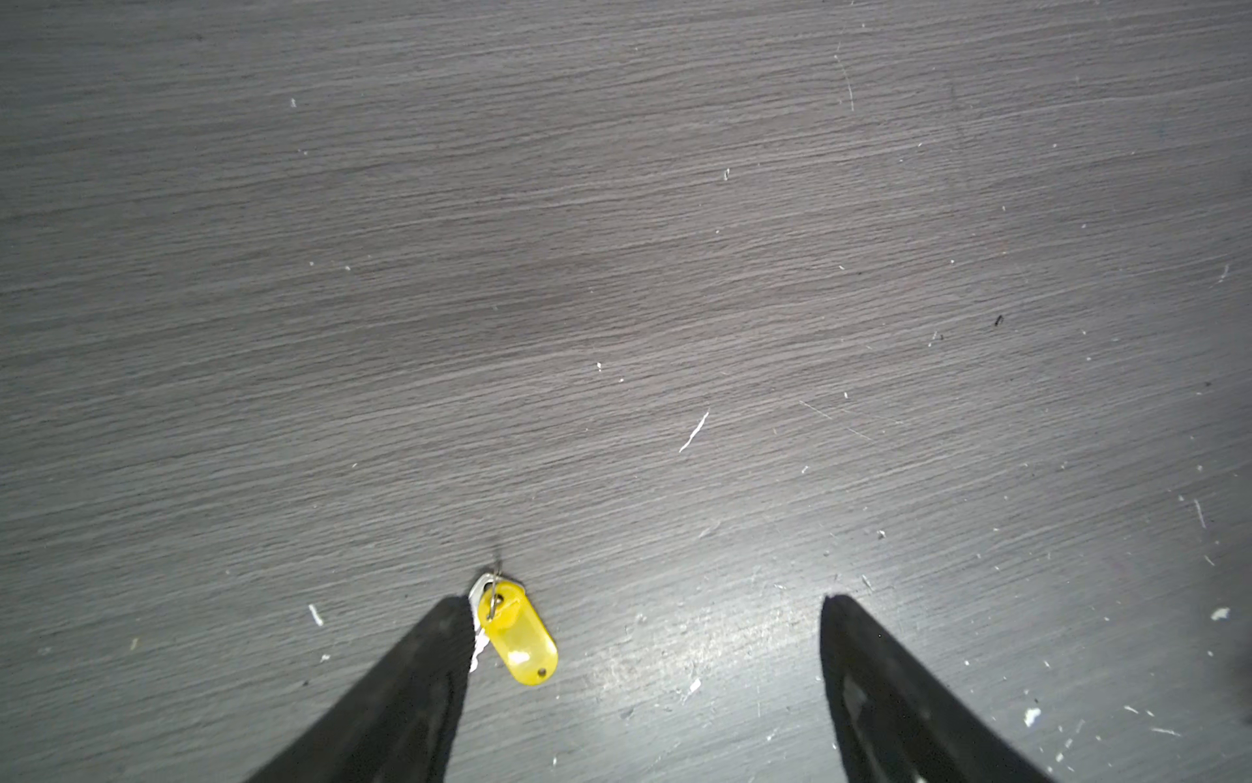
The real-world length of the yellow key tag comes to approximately 5 centimeters.
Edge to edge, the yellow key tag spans 2 centimeters.
